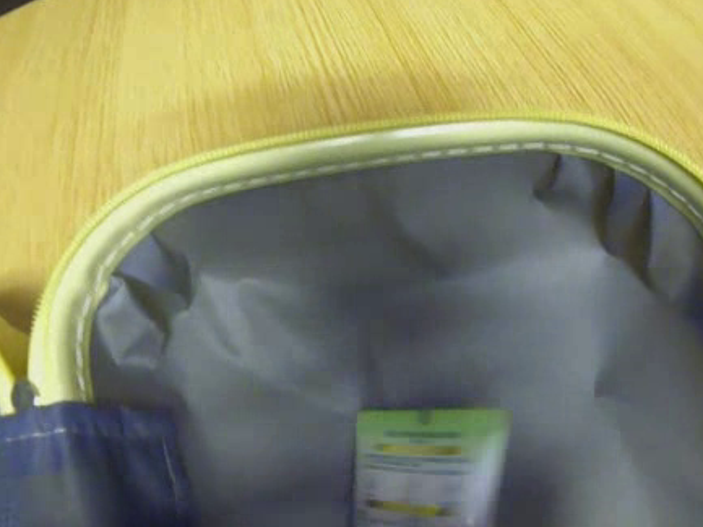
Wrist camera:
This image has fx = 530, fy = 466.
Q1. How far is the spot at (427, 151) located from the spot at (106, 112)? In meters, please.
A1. 0.219

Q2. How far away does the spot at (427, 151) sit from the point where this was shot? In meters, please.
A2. 0.168

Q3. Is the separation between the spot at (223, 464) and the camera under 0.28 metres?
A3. yes

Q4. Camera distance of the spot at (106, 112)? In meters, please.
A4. 0.283

